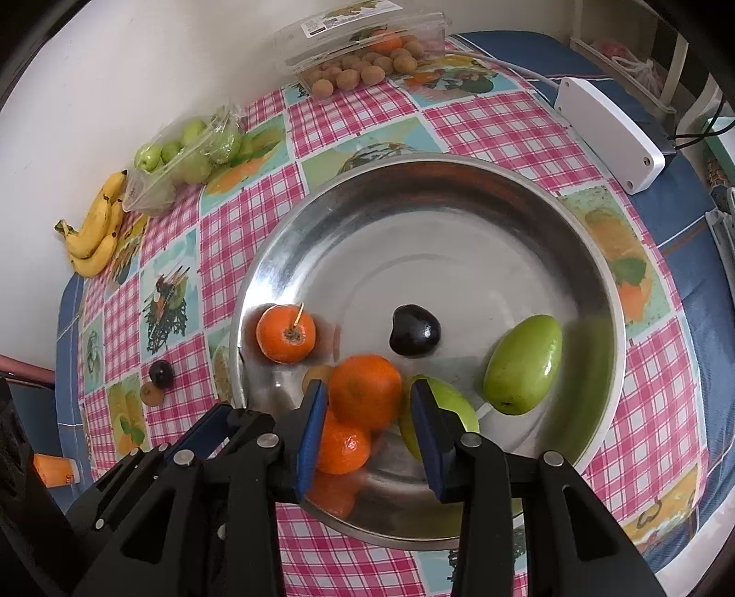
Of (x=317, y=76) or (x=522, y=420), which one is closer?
(x=522, y=420)

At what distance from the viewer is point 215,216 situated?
248 mm

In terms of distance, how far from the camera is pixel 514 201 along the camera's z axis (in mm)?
149

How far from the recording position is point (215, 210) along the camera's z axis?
250 mm

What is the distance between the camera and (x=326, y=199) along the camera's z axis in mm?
175

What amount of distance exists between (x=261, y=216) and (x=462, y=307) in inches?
7.22

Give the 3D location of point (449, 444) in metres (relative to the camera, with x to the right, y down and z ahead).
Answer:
(0.025, 0.039, 0.077)

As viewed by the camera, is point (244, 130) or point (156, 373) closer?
point (156, 373)

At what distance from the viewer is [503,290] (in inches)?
6.32

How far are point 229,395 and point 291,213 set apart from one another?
14.5cm

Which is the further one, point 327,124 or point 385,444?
point 327,124

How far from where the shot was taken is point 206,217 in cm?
25.2

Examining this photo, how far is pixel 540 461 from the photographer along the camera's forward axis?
65 millimetres

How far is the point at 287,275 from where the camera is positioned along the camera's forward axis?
0.188 metres

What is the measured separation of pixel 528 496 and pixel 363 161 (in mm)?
242

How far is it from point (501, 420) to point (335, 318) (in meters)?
0.124

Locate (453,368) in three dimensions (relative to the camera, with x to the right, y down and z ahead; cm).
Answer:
(5.1, 3.1, 16.0)

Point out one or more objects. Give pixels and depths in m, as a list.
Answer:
- steel bowl (460, 257): 0.173 m
- mandarin (365, 391): 0.121 m
